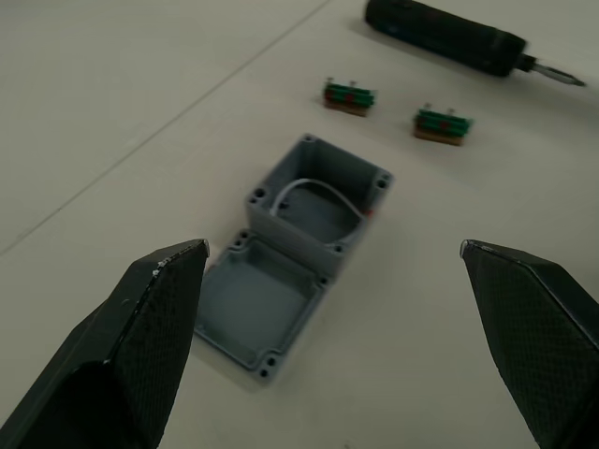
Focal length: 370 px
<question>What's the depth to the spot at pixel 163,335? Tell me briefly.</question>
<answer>70 millimetres or so.</answer>
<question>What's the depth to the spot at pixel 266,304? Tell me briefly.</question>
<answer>238 millimetres or so.</answer>
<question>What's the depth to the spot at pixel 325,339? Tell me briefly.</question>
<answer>228 millimetres or so.</answer>
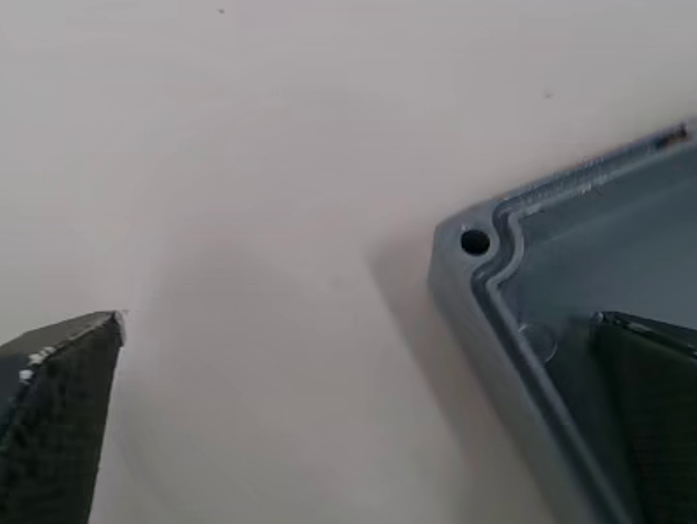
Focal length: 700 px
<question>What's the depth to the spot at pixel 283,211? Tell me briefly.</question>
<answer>115 millimetres or so.</answer>
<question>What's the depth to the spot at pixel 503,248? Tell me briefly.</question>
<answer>101 millimetres or so.</answer>
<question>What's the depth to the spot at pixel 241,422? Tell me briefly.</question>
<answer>100 millimetres or so.</answer>
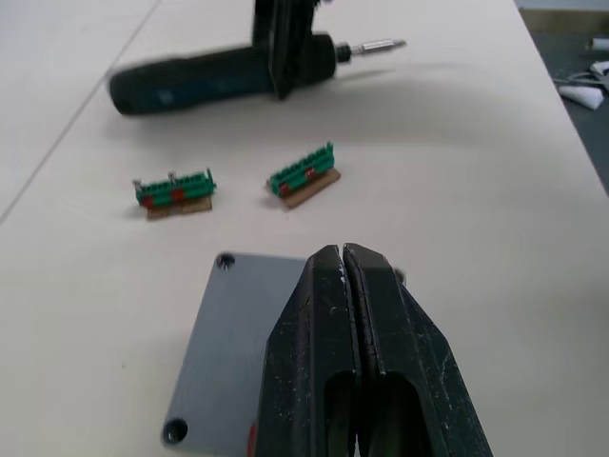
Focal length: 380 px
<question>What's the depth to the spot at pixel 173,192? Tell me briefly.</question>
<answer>234 millimetres or so.</answer>
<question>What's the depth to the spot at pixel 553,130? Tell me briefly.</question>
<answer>289 millimetres or so.</answer>
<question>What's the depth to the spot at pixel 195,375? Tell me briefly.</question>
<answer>128 millimetres or so.</answer>
